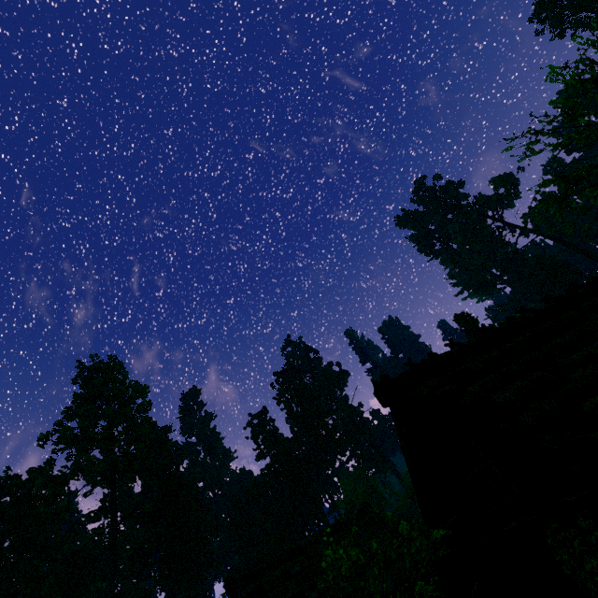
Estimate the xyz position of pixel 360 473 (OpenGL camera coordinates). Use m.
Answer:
(11.77, -33.51, -57.50)

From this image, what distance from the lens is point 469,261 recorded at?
76812 millimetres

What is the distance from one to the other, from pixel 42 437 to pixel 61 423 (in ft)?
24.1

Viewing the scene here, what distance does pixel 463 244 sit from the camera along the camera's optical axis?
7044 centimetres

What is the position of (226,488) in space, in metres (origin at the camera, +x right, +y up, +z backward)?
(-18.71, -48.88, -77.25)

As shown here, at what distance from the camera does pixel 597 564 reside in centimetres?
496

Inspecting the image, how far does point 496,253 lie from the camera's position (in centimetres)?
7788

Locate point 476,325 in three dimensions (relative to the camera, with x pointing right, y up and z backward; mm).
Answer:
(27756, -4153, -46625)

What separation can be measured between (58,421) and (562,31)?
4474 inches

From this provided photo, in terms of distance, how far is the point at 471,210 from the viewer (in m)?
72.8

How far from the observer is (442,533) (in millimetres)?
6992

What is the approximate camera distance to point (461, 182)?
262 feet

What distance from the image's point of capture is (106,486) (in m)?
50.2

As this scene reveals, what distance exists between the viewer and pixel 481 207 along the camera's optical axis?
2763 inches

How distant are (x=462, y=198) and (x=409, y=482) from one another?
2731 inches

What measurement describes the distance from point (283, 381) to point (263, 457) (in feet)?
54.1
